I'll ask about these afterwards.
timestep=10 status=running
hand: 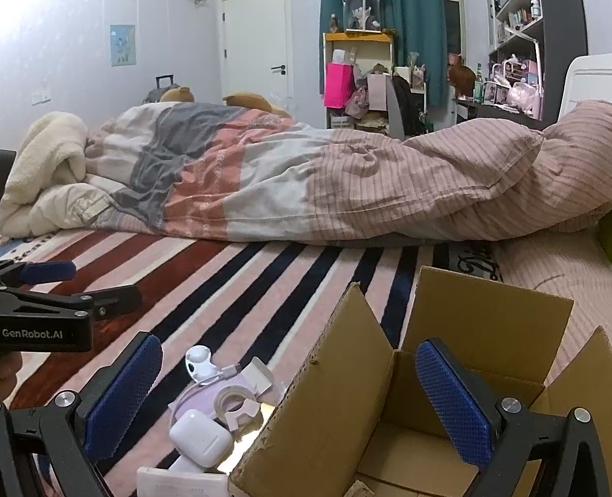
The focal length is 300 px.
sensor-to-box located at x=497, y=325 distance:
0.19 metres
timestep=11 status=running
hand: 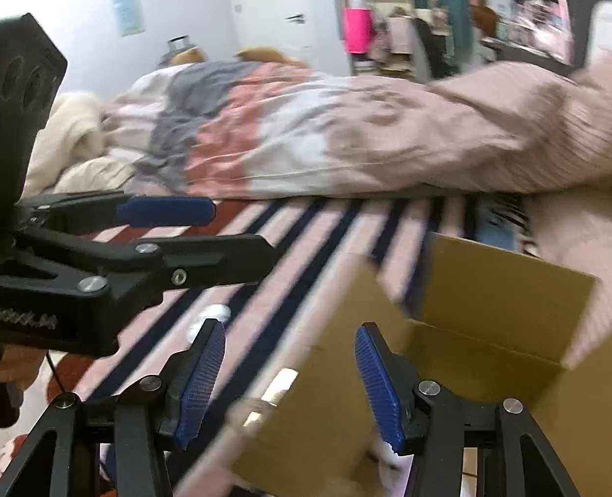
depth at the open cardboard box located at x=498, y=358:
0.19 metres
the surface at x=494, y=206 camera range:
0.48 metres
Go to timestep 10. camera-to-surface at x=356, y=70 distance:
2.38 metres
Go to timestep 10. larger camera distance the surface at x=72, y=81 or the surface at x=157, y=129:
the surface at x=72, y=81
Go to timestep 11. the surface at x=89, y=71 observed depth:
1.58 metres
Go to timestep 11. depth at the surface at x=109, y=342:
0.07 metres
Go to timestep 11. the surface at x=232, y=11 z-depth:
2.57 metres
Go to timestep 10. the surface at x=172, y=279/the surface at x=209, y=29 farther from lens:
the surface at x=209, y=29
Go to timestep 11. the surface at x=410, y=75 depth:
2.18 metres
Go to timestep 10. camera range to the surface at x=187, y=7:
2.25 metres
